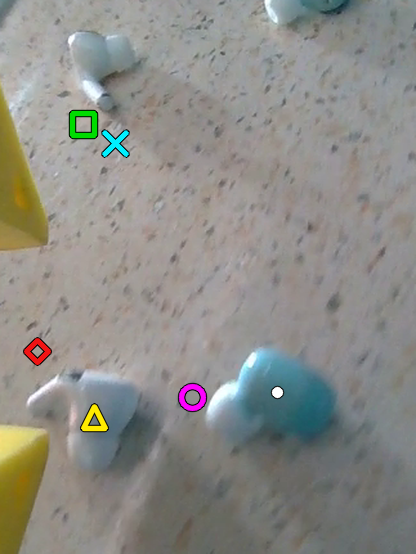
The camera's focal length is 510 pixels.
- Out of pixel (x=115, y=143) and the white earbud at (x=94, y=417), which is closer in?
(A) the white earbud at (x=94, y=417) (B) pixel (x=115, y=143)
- A
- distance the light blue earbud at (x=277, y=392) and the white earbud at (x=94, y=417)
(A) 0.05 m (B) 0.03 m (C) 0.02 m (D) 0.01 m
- A
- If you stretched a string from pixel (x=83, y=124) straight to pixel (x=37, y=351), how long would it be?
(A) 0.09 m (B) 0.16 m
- A
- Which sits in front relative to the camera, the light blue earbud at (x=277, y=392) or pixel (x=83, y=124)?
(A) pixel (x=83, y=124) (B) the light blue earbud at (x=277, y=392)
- B
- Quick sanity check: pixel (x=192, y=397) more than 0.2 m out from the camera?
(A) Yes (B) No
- B
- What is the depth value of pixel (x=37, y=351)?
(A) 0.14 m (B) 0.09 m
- A
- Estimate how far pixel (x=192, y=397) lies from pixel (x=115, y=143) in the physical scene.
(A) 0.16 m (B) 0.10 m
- B
